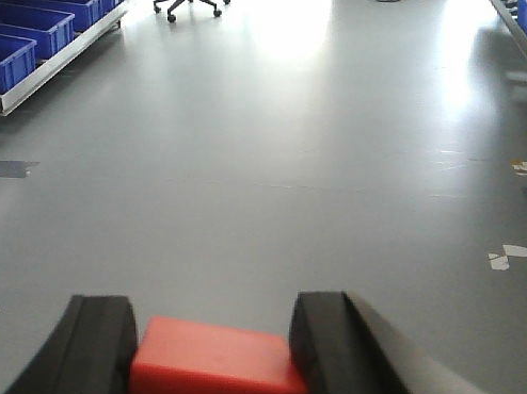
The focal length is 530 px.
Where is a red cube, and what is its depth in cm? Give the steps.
Position in the image: (217, 389)
Edge pixels: (129, 387), (305, 390)
Size in the image = √((305 − 129)² + (390 − 387)²) = 176 px
Actual size ≈ 3.3 cm
Distance = focal length × actual size / size in the image = 530 × 3.3 / 176 = 9.9 cm
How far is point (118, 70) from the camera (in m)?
3.291
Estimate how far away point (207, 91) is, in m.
2.876
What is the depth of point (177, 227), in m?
1.849
